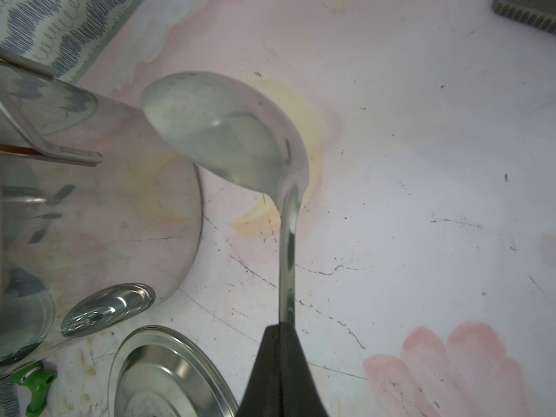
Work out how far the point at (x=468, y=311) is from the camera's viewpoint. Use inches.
Roughly 6.7 inches from the viewpoint.
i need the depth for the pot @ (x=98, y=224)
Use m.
The depth is 0.173 meters.
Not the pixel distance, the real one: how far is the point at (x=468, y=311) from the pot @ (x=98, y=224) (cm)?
That's roughly 27.9 centimeters.
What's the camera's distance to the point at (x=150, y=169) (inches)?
Around 8.6 inches.
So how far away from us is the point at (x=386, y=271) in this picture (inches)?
Around 7.6 inches.
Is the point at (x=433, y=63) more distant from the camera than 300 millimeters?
No
